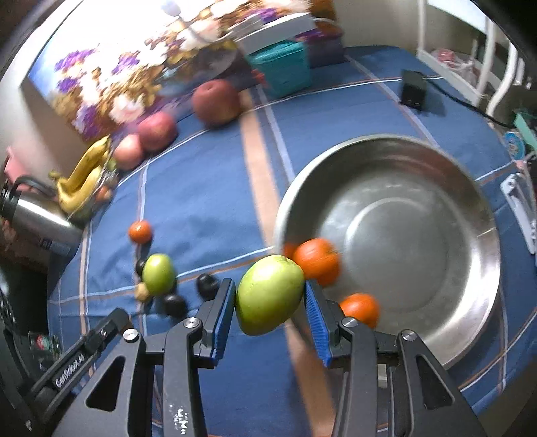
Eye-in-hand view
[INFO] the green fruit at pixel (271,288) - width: 35 mm
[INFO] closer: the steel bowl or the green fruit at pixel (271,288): the green fruit
